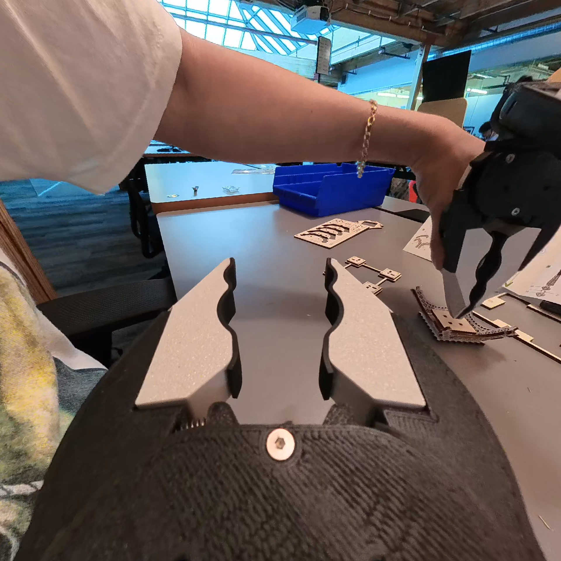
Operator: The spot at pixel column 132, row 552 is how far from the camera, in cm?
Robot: Depth: 3.7 cm.
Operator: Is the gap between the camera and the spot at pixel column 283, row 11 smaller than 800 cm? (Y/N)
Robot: Y
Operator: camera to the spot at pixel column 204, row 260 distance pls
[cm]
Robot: 39.1 cm, roughly.
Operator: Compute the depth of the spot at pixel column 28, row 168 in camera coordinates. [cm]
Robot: Maybe 16.8 cm.
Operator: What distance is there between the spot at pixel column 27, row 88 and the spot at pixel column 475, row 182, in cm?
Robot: Estimated: 30.3 cm.
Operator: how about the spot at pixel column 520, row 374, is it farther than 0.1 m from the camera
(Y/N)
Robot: Y
